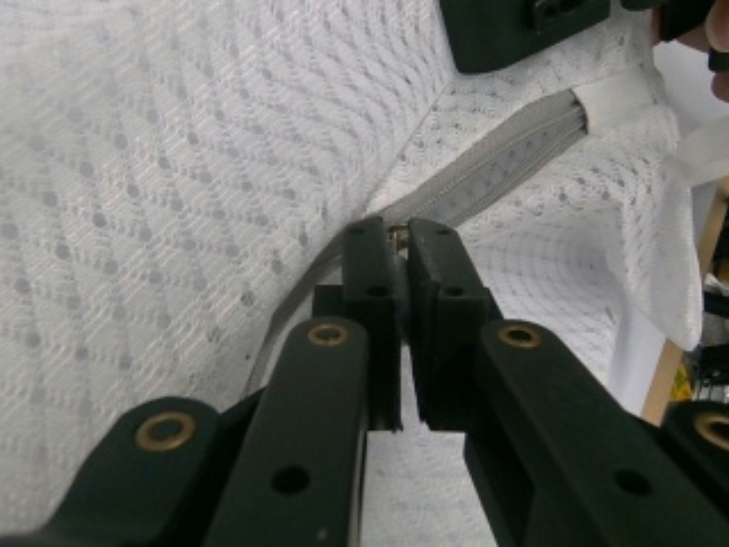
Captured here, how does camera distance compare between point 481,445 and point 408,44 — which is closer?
point 481,445

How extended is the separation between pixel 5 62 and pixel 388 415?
10.6 cm

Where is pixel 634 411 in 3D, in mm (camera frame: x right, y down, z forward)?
(93, 48, 170)

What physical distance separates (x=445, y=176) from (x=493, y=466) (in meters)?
0.081

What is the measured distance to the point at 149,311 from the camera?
10.2 cm

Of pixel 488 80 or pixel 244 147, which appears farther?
pixel 488 80

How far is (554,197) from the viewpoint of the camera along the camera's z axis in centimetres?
13.5

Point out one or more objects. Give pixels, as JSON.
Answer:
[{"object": "white mesh zippered laundry bag", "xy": [108, 206]}]

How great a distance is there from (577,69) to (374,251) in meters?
0.088

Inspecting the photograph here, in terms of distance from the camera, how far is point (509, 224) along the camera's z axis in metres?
0.136

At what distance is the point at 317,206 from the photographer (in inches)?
4.77

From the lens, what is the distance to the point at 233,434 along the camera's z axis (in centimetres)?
6.5

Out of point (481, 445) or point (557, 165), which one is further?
point (557, 165)

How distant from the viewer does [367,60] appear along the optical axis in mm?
137

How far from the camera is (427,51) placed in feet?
0.470

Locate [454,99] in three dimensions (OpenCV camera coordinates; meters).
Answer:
(0.026, -0.051, 0.145)

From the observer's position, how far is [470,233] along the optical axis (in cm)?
13.5

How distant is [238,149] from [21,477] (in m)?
0.079
